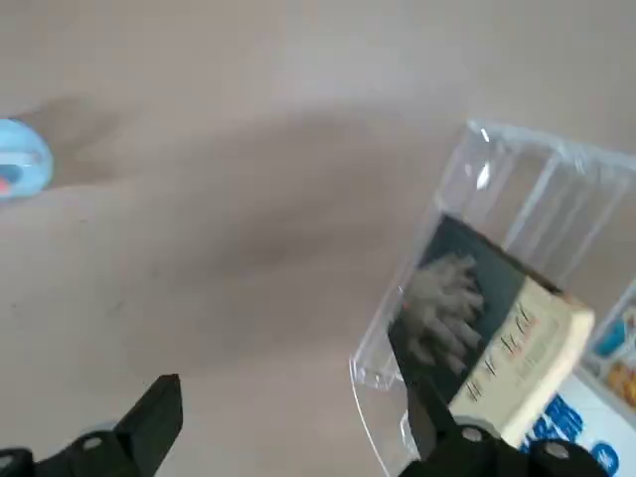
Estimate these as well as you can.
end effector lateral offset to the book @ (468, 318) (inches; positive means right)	5
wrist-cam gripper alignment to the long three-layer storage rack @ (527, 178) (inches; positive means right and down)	(9, -4)
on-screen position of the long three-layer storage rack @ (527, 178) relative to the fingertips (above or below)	above
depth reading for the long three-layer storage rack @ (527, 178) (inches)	16
